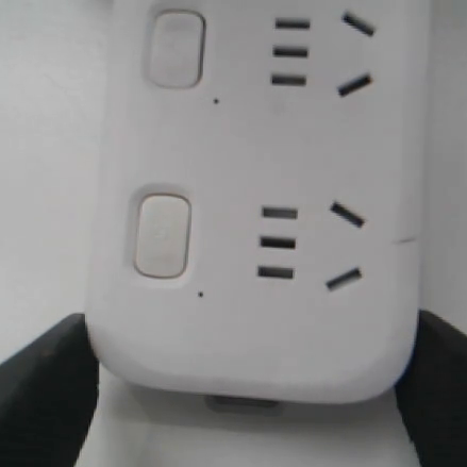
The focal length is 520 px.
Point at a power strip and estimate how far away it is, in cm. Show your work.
Position in the image: (254, 270)
Opposite edges: (100, 190), (419, 203)
Apparent size = sqrt((419 - 100)^2 + (203 - 190)^2) = 319 px
Real size ≈ 6.9 cm
Depth = focal length * real size / apparent size = 520 * 6.9 / 319 = 11.2 cm
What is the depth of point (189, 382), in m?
0.11
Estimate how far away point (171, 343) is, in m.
0.11
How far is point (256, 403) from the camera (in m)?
0.14
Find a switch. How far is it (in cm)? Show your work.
Position in the image: (177, 45)
Opposite edges: (151, 47), (202, 51)
Apparent size = sqrt((202 - 151)^2 + (51 - 47)^2) = 51 px
Real size ≈ 1.2 cm
Depth = focal length * real size / apparent size = 520 * 1.2 / 51 = 12.2 cm
